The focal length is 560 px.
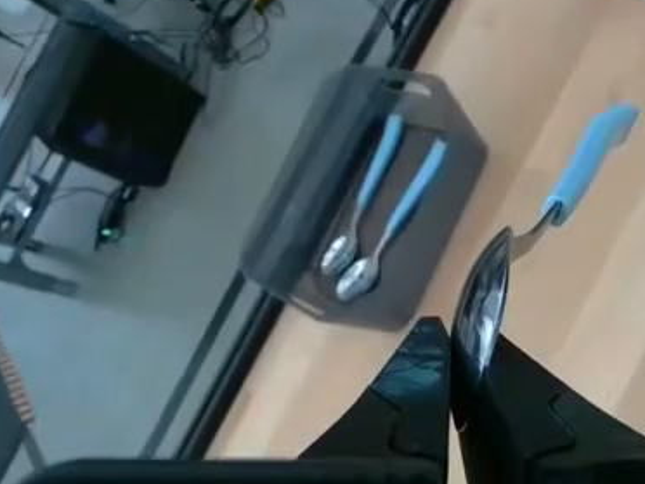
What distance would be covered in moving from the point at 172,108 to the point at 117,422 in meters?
1.269

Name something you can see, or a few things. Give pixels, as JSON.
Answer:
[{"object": "blue-handled spoon", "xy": [564, 193]}]

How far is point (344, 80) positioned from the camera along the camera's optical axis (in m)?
0.470

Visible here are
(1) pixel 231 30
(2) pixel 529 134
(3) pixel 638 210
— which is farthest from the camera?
(1) pixel 231 30

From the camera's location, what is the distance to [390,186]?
1.637 ft

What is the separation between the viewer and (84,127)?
89.81 inches

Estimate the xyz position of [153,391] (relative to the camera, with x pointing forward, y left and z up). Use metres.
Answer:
(2.107, 0.606, -0.542)

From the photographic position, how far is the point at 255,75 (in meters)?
2.347

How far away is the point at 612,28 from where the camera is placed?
0.407 meters

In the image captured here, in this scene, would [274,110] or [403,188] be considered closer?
[403,188]

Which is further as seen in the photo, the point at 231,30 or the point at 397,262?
the point at 231,30

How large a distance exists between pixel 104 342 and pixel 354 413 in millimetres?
2573

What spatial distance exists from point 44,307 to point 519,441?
317.8cm

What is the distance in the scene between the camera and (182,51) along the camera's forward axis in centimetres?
268.1

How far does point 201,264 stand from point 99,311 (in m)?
0.679

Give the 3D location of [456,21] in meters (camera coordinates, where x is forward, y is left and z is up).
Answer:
(0.519, -0.127, 0.207)

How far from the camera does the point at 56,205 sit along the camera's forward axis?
10.360 feet

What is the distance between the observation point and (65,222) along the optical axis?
10.100 ft
